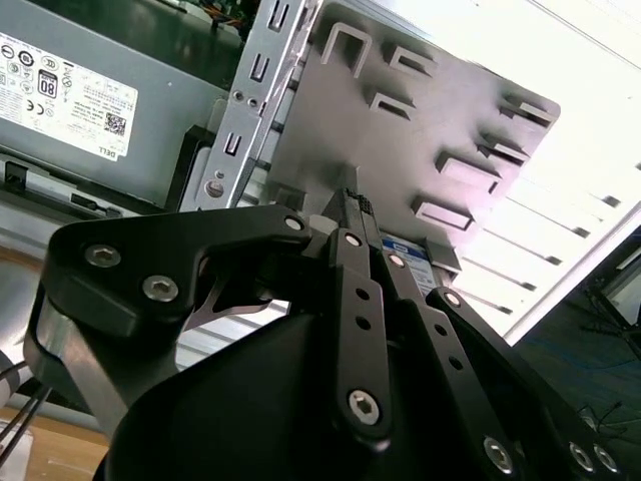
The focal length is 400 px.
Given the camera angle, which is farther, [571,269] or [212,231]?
[571,269]

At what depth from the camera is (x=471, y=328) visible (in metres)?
0.110

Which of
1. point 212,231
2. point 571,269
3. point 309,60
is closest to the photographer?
point 212,231

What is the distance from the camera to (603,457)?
0.080m

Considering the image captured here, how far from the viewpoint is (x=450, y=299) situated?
120 millimetres

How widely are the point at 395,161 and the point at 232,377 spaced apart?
0.323m

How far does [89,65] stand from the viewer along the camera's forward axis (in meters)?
0.187

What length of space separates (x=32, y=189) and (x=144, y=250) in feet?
0.584

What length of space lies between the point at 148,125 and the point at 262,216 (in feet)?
0.409

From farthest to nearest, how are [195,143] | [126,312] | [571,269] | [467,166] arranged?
1. [571,269]
2. [467,166]
3. [195,143]
4. [126,312]

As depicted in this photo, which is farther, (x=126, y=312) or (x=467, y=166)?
(x=467, y=166)

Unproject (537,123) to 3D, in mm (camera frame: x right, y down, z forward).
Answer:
(178, -93, 321)

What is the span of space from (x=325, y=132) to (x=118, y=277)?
11.87 inches

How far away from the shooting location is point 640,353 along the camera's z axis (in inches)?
43.68

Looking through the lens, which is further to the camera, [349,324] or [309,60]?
[309,60]

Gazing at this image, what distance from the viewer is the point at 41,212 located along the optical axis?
0.707 feet

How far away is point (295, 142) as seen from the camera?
36.0 centimetres

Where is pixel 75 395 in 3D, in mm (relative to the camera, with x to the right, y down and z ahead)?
(-51, 33, 82)

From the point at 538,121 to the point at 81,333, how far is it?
35.8 centimetres

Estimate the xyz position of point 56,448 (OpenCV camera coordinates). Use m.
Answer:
(-0.557, 0.445, 0.830)

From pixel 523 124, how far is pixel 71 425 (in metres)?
0.978

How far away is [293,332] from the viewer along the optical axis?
3.32 inches

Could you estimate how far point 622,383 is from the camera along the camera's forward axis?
5.634ft
